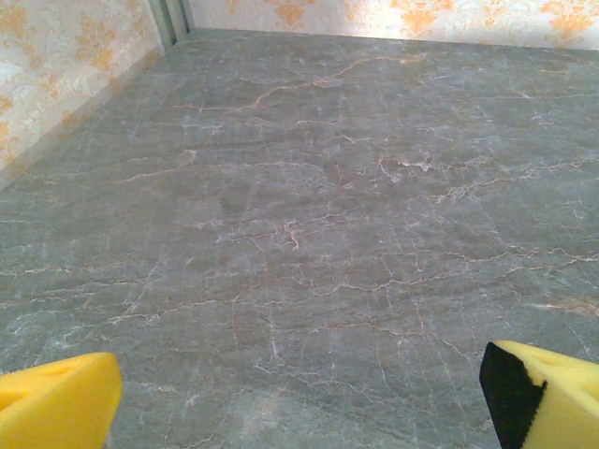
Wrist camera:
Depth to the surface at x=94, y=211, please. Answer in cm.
The depth is 25.0 cm.
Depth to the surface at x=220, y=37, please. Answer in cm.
The depth is 43.8 cm.
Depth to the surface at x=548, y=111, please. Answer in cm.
The depth is 29.5 cm.
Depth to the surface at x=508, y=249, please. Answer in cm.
The depth is 20.8 cm.
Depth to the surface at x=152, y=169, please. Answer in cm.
The depth is 27.7 cm.
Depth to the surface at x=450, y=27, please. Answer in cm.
The depth is 38.3 cm.
